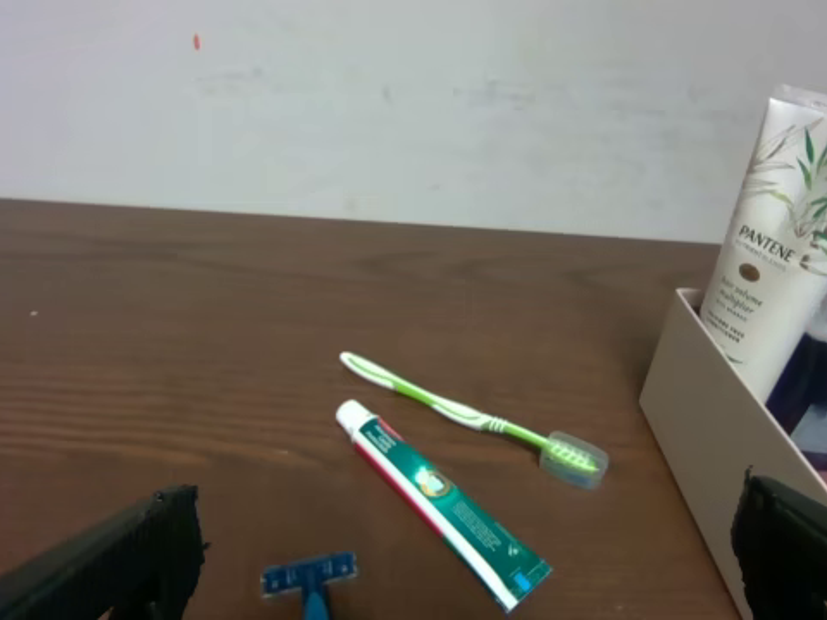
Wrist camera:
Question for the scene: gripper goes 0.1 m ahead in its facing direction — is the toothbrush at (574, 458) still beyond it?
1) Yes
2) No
1)
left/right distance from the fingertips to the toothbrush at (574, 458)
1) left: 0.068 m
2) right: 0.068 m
2)
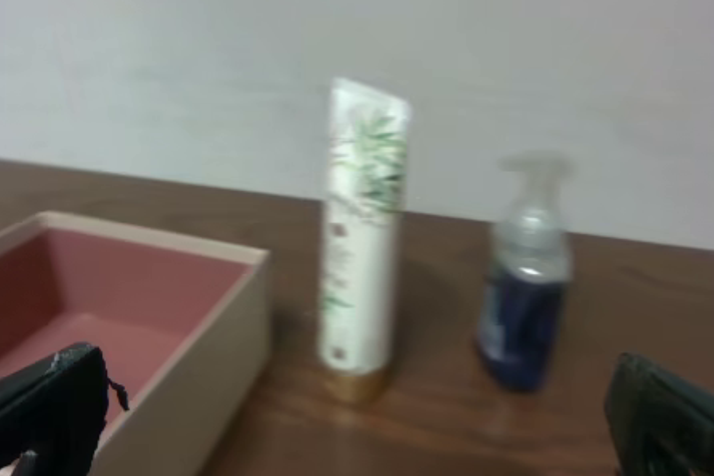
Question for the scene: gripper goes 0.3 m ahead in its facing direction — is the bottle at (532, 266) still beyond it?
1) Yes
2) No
2)
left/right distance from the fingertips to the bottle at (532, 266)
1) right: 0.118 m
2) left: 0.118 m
1)
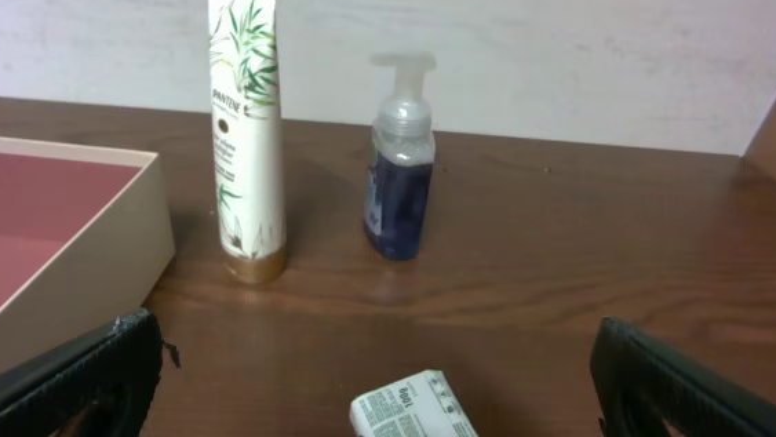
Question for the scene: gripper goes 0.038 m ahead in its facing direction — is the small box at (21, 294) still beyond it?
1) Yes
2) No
1)
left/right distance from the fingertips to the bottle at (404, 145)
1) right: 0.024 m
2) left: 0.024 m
1)
